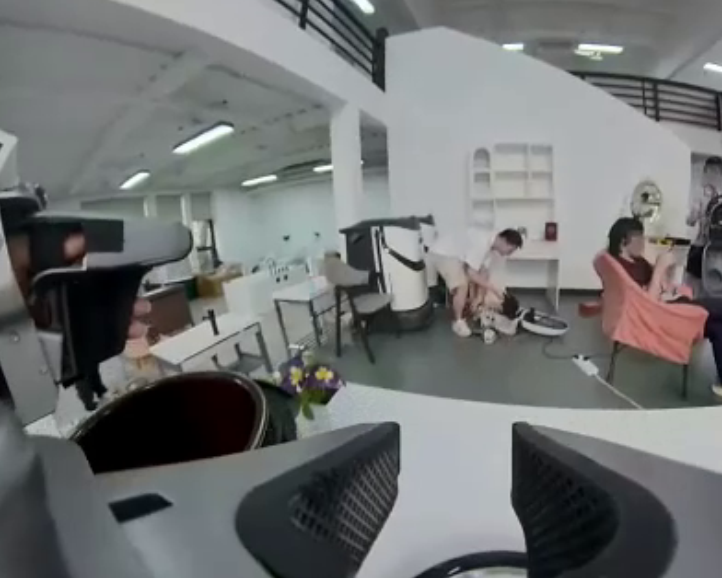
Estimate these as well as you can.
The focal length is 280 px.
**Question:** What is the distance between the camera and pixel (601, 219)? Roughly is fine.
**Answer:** 2.4 meters or so.

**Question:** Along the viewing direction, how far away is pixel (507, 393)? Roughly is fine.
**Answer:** Its depth is about 1.5 meters.

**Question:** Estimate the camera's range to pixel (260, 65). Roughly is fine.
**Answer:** It's roughly 1.9 meters from the lens.

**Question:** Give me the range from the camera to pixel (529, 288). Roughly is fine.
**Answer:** About 3.2 meters from the camera.

